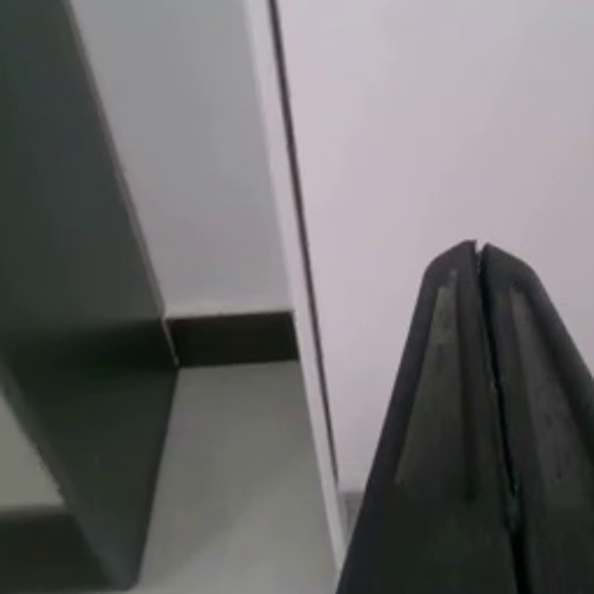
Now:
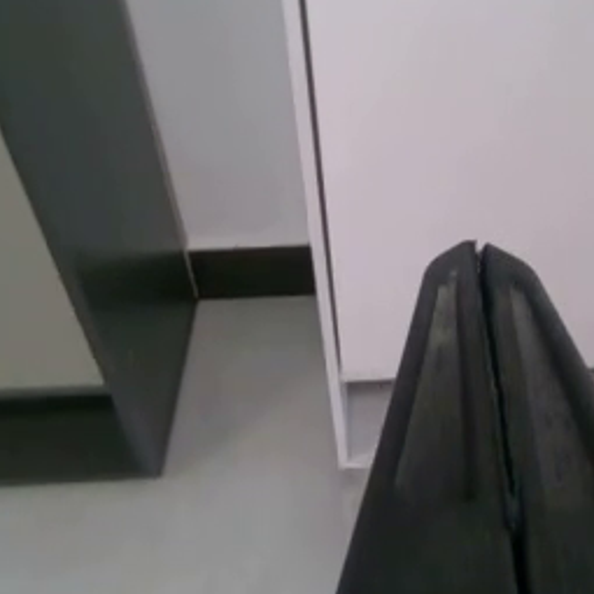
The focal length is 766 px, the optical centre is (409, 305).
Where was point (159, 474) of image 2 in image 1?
[133, 582]
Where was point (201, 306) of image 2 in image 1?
[183, 375]
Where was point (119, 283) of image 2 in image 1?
[82, 381]
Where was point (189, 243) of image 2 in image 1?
[167, 309]
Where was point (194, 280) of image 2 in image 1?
[174, 349]
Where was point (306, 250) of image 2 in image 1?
[290, 309]
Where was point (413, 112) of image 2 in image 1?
[420, 218]
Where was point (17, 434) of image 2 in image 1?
out of view
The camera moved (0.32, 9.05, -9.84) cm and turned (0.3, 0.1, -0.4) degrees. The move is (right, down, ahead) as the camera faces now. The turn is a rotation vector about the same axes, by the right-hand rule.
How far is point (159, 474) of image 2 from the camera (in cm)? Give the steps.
Same point in image 1: (133, 582)
Lens distortion: small
Corrected for the turn = (133, 582) rotated by (-0.3, -0.1, 0.4) degrees = (129, 585)
Parallax in y = 585 - 474 = 111 px
Pixels from centre = 585 - 305 = 280 px
Depth = (focal length * move down - pixels from centre * move ahead) / parallax = (766 * 9.05 - 280 * (-9.84)) / 111 = (6932.3 - (-2755.2)) / 111 = 9687.5 / 111 = 87.3 cm
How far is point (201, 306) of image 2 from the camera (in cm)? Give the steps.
Same point in image 1: (183, 375)
Lens distortion: small
Corrected for the turn = (183, 375) rotated by (-0.3, -0.1, 0.4) degrees = (181, 377)
Parallax in y = 377 - 306 = 71 px
Pixels from centre = 377 - 305 = 72 px
Depth = (focal length * move down - pixels from centre * move ahead) / parallax = (766 * 9.05 - 72 * (-9.84)) / 71 = (6932.3 - (-708.48)) / 71 = 7640.78 / 71 = 107.6 cm
